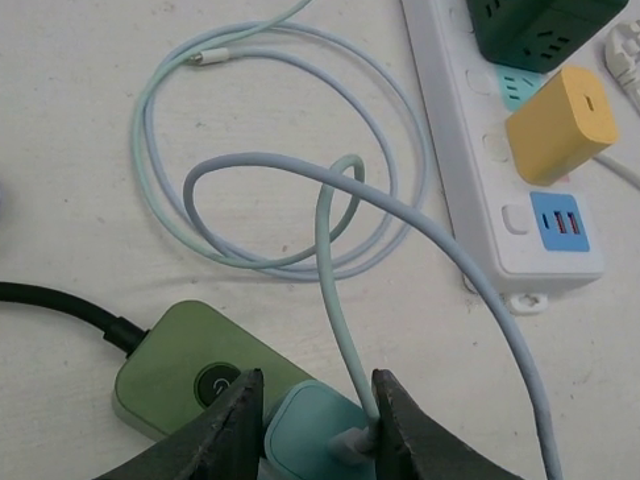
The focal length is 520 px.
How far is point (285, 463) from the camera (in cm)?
13.4
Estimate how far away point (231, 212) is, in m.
0.23
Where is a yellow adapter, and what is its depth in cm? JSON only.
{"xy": [562, 123], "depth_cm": 24.0}
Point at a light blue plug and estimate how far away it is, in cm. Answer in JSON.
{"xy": [316, 459], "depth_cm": 13.7}
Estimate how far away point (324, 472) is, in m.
0.14
